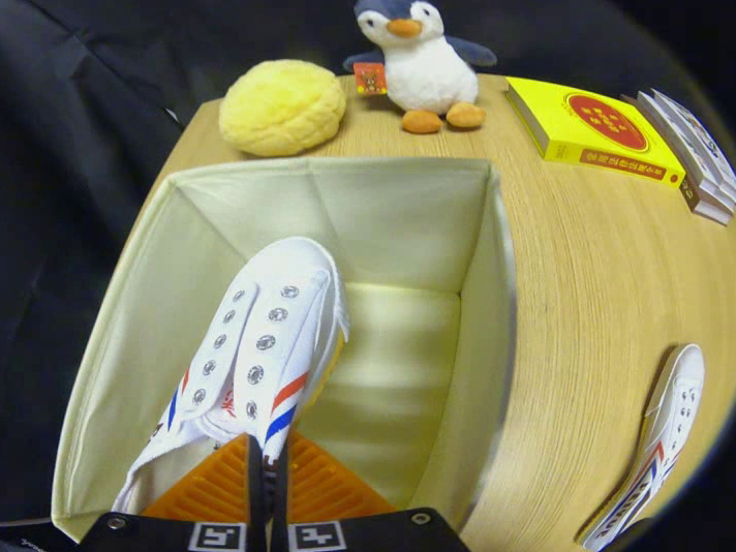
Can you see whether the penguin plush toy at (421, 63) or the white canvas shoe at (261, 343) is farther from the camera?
The penguin plush toy

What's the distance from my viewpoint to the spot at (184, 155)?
44.7cm

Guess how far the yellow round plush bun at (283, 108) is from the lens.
32.2cm

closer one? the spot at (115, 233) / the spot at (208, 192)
The spot at (208, 192)

